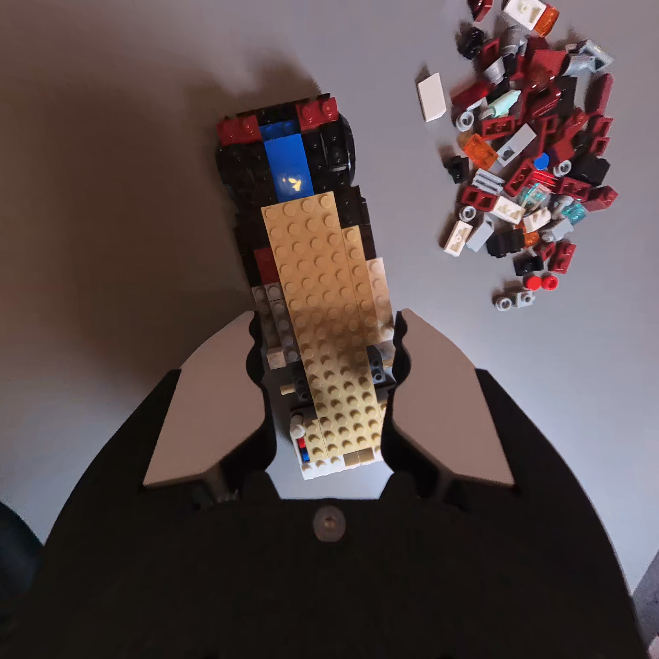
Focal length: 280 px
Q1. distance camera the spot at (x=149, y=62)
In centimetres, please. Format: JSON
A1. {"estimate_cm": 11.9}

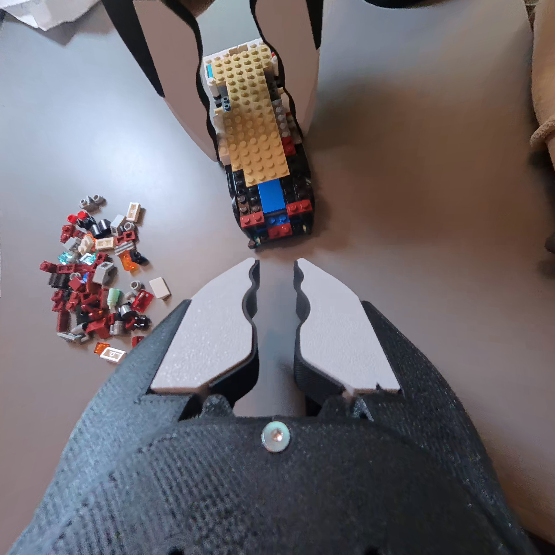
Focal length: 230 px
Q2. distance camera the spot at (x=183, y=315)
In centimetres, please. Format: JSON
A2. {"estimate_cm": 8.6}

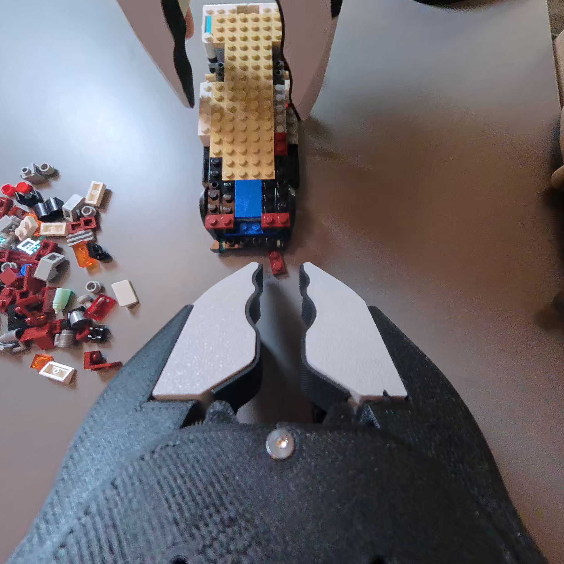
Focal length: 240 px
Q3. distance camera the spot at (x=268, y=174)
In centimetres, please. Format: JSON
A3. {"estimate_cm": 14.1}

